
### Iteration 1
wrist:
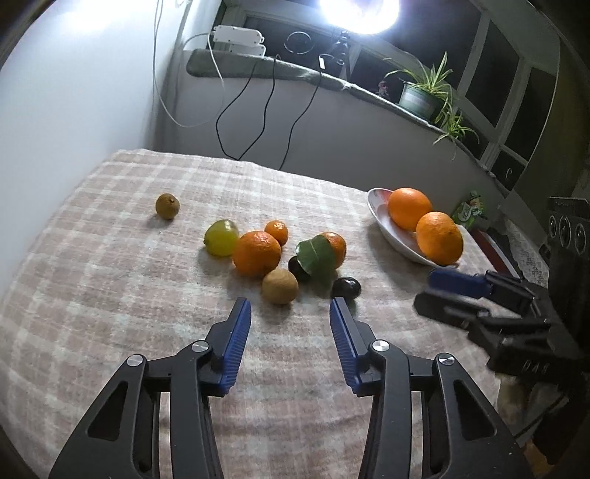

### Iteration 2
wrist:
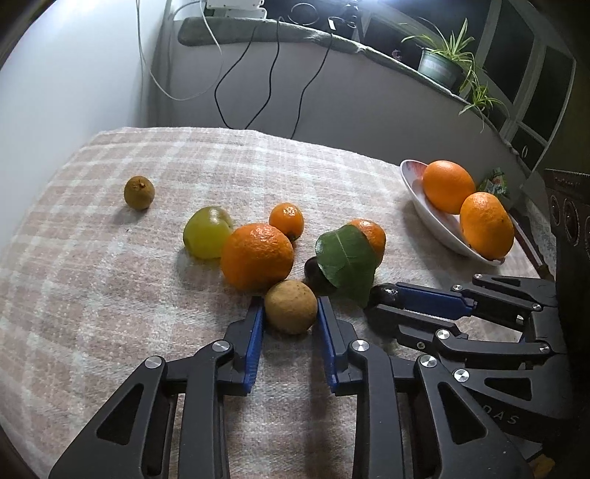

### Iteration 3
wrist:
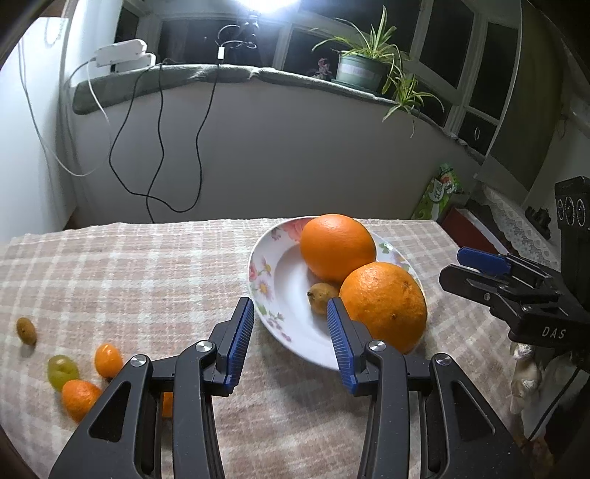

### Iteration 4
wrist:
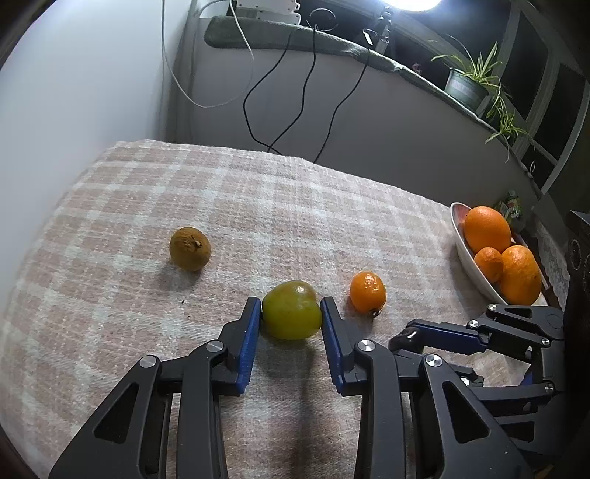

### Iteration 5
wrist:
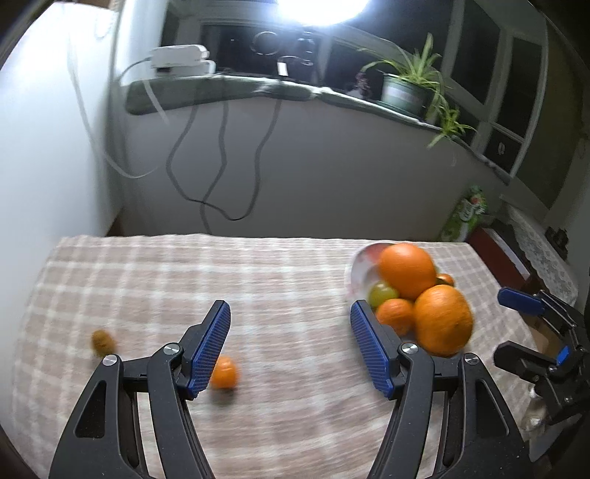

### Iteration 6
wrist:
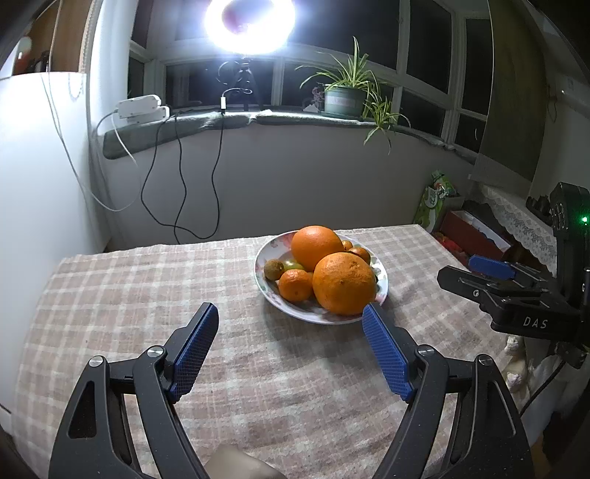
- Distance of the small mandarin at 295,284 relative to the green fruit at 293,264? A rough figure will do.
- ~4 cm
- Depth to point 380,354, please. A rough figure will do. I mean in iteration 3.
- ~7 cm
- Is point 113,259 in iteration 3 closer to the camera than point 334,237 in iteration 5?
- Yes
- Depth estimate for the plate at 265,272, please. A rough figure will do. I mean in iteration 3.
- ~20 cm
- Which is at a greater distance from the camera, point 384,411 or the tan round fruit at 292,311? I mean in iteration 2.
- The tan round fruit at 292,311
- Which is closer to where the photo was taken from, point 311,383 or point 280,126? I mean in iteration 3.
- Point 311,383
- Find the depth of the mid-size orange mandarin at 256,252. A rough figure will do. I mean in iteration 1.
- ~17 cm
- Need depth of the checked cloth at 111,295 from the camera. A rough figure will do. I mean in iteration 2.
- ~10 cm
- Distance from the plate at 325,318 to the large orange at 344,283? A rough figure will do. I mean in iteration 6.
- ~5 cm
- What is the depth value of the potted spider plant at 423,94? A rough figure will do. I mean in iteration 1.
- ~54 cm
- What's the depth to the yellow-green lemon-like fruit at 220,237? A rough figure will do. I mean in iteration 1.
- ~19 cm
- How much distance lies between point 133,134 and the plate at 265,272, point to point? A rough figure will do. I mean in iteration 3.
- ~44 cm
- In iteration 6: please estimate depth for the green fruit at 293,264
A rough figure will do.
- ~29 cm
